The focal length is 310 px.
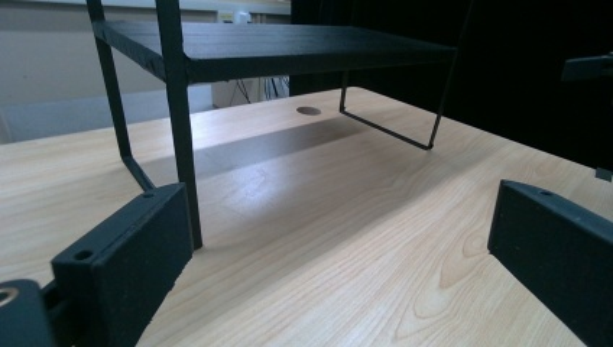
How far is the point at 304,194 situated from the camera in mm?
417

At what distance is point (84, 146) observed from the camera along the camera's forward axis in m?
0.460

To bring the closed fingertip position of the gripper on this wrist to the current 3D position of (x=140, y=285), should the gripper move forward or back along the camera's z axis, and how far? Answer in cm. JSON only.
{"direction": "back", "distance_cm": 4.5}

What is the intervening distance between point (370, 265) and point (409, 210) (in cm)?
12.6

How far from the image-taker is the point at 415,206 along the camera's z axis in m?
0.422

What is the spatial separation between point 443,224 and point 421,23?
0.863 m

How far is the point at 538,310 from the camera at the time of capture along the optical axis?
0.945ft

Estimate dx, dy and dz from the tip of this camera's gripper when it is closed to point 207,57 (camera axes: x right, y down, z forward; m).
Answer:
(-0.082, -0.093, 0.116)

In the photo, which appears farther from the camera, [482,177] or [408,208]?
[482,177]

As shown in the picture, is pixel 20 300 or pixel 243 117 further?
pixel 243 117

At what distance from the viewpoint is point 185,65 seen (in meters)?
0.217

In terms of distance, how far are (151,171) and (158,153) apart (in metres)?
0.053

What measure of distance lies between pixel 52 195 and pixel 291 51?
0.313 metres

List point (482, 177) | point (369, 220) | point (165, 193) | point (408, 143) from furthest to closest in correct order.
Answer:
point (408, 143) > point (482, 177) > point (369, 220) > point (165, 193)

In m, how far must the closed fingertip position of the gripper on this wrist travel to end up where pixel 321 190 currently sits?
0.318

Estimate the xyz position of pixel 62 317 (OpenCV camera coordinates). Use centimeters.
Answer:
(-4.2, 2.5, 5.4)

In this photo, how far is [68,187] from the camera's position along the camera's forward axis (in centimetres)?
37.1

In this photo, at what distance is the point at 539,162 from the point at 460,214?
0.328 m

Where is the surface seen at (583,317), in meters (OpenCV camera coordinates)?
(0.059, 0.031, 0.067)

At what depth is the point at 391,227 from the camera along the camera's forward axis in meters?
0.373

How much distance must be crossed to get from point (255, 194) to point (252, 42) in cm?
18.2

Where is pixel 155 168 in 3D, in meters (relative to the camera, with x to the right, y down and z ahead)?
(-0.208, -0.007, 0.430)

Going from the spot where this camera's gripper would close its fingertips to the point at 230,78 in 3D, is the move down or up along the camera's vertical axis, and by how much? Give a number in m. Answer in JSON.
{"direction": "up", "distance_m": 0.082}

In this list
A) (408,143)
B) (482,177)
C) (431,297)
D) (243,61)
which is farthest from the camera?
(408,143)

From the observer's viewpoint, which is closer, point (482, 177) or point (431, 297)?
point (431, 297)

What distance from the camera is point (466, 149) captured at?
62.6 centimetres

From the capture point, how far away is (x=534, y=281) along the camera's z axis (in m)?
0.078
